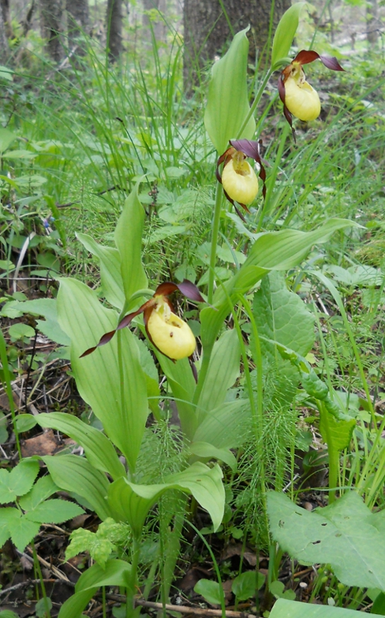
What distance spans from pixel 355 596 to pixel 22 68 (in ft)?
17.7

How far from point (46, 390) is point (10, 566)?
0.50 m

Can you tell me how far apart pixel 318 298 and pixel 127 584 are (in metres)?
1.14

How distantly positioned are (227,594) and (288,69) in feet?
3.97

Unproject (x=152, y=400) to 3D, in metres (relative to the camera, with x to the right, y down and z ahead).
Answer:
(-0.09, 0.21, 1.04)

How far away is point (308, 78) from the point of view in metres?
2.84

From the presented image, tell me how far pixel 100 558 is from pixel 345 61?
214 inches

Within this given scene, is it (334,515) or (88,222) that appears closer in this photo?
(334,515)

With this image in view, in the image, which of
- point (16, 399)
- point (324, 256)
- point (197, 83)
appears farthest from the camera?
point (197, 83)

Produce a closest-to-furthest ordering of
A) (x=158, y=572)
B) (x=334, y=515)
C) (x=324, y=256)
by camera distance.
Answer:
(x=334, y=515)
(x=158, y=572)
(x=324, y=256)

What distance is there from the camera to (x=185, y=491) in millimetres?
826

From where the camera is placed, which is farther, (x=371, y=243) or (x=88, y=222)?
(x=371, y=243)

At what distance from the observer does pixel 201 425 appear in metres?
1.07

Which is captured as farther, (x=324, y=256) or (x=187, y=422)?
(x=324, y=256)

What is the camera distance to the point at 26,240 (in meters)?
1.58

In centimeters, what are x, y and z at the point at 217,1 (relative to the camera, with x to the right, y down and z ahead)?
(16, -201, 295)

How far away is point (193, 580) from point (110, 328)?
1.97ft

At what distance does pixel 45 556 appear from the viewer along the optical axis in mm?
1047

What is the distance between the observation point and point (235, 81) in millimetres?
1035

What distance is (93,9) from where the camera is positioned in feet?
52.2

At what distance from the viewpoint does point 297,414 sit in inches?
36.6

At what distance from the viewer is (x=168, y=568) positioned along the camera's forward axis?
0.92 m

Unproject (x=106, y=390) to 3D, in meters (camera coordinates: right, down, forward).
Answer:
(-0.18, 0.17, 0.93)
